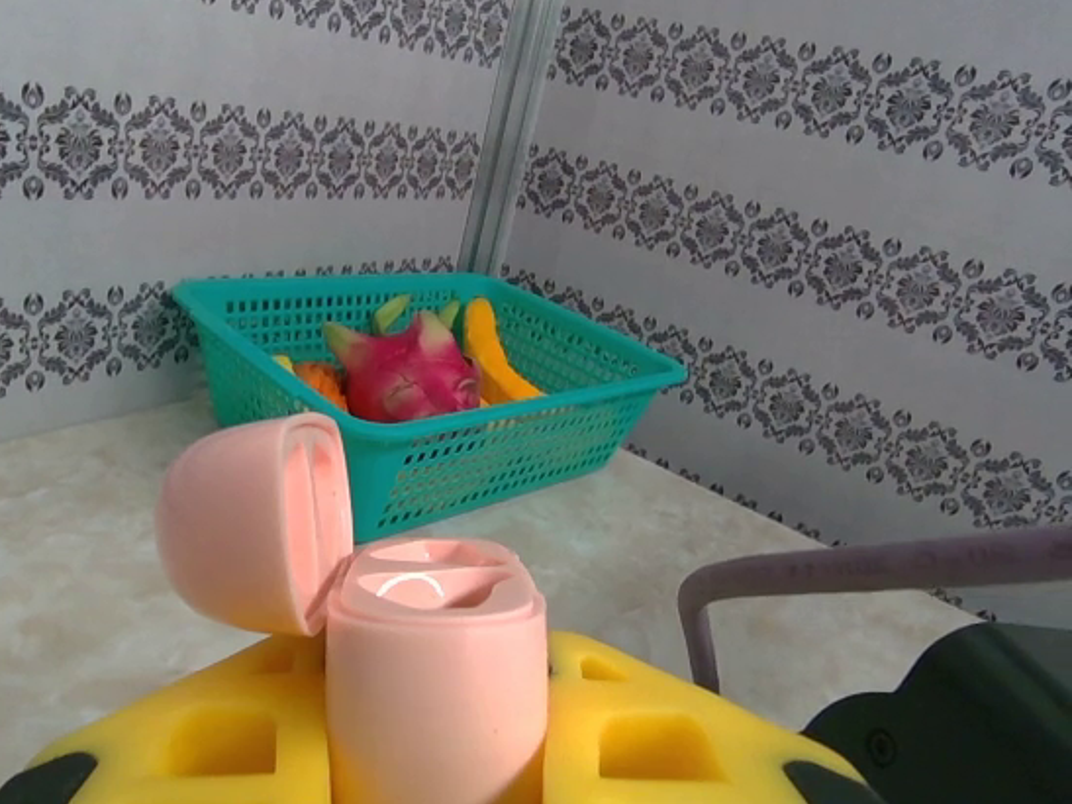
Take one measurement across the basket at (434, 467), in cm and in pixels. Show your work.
True size ≈ 34.0 cm
Opposite edges: (216, 413), (649, 400)
Size in pixels = √((649 - 216)² + (413 - 400)²) = 433 px
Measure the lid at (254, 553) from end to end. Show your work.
True size ≈ 2.1 cm
Opposite edges: (254, 424), (254, 630)
Size in pixels = 630 - 424 = 206 px
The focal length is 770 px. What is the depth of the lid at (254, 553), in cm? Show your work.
Depth = focal length · true size / size in pixels = 770 · 2.1 / 206 = 7.8 cm
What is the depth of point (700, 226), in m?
0.726
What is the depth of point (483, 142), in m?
0.819
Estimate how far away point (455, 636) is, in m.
0.063
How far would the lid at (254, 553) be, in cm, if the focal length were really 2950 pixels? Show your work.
Depth = focal length · true size / size in pixels = 2950 · 2.1 / 206 = 30.1 cm
